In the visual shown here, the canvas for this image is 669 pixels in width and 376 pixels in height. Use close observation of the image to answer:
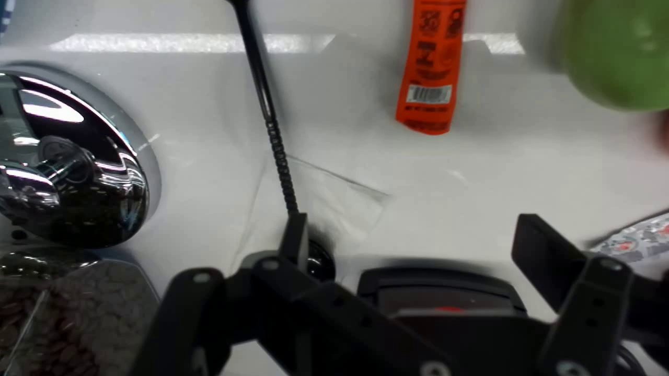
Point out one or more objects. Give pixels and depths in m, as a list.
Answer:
- ladle [270, 120]: 0.223 m
- red packet [430, 68]: 0.191 m

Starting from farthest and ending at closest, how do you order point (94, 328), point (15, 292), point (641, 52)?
point (94, 328)
point (15, 292)
point (641, 52)

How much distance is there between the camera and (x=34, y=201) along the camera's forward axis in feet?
0.780

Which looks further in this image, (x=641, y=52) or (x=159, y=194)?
(x=159, y=194)

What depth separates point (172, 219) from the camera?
0.917ft

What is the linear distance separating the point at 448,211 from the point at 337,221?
74 mm

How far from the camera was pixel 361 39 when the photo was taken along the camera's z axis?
20.0 centimetres

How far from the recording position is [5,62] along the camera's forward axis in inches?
8.81

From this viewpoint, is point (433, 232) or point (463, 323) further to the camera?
point (433, 232)

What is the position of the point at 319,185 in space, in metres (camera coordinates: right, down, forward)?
(-0.012, -0.002, 0.251)

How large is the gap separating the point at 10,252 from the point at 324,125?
23.2cm

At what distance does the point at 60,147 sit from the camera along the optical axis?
9.40 inches

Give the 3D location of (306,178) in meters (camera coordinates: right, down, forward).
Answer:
(-0.020, -0.007, 0.249)

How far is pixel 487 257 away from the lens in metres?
0.268

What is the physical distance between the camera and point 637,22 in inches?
5.39

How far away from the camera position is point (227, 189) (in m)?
0.260

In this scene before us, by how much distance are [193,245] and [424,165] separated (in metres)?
0.181

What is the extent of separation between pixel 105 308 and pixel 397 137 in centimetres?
22.2
